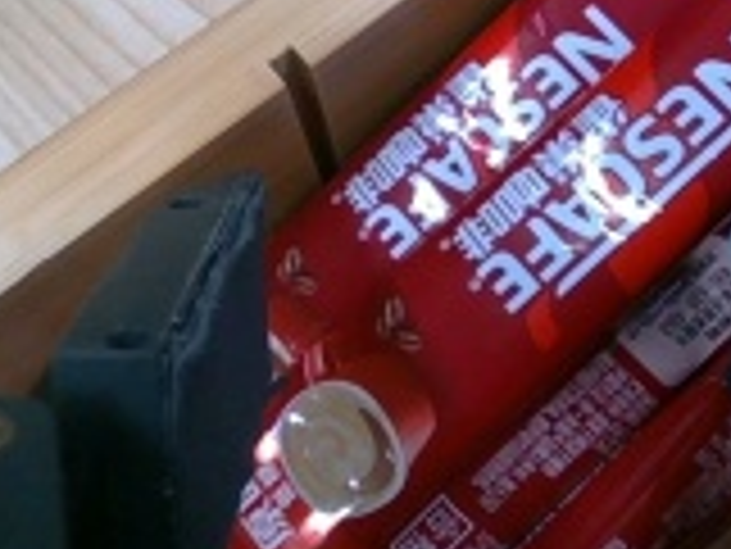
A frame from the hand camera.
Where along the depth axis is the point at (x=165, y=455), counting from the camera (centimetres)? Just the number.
6.9
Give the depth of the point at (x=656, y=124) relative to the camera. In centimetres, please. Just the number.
10.3
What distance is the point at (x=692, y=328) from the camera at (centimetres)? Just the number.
10.9
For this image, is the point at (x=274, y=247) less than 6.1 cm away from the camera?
No.
